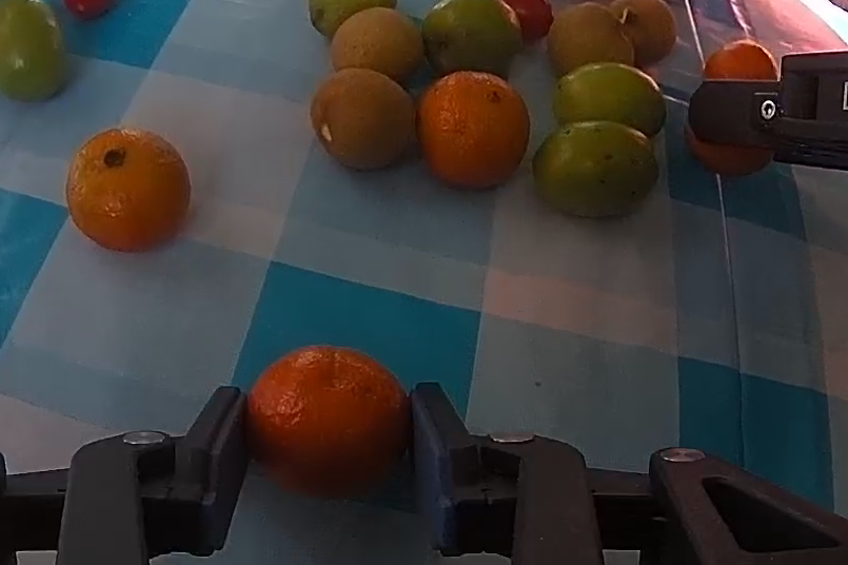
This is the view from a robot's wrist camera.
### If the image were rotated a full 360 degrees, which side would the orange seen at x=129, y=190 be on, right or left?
left

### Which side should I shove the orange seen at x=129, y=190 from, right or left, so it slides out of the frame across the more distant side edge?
left

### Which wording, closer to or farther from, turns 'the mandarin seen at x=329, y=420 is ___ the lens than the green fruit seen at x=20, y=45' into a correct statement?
closer to

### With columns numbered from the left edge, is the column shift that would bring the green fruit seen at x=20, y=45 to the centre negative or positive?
positive

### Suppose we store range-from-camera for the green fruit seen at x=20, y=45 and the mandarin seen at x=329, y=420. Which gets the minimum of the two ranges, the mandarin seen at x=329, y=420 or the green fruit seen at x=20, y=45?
the mandarin

